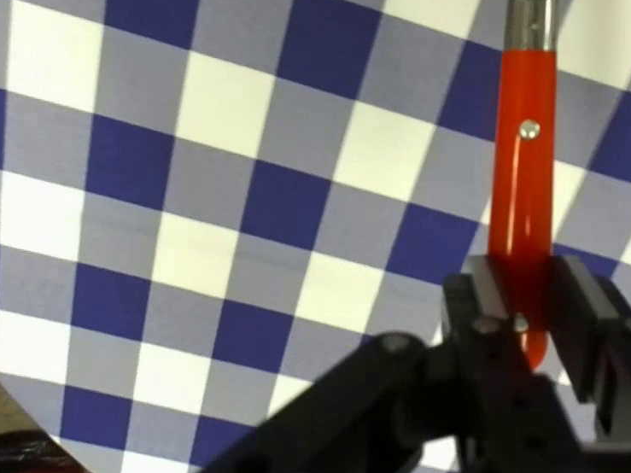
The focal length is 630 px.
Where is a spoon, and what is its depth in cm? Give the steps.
Location: (526, 151)
Edges: (495, 142), (554, 145)
Apparent size = √((554 − 495)² + (145 − 142)²) = 59 px
Actual size ≈ 1.5 cm
Depth = focal length × actual size / apparent size = 630 × 1.5 / 59 = 16.0 cm
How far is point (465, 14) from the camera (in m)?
0.292
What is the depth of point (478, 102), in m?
0.309
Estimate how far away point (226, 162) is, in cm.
32.4
